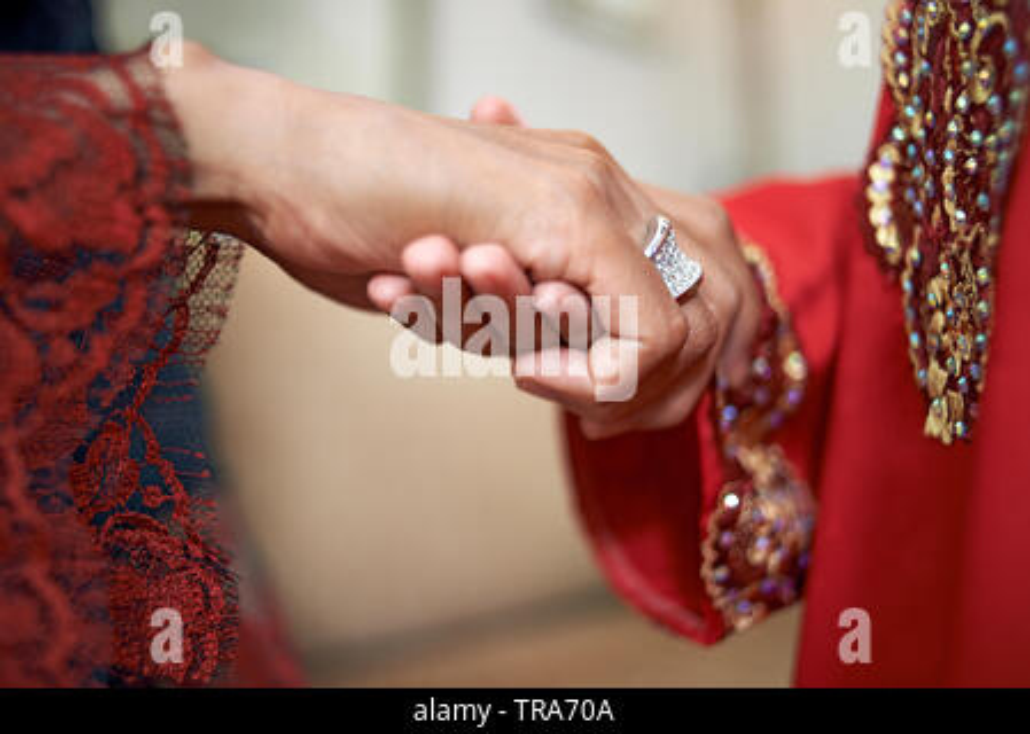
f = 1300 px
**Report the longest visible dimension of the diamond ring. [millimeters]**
25

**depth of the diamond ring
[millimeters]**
416

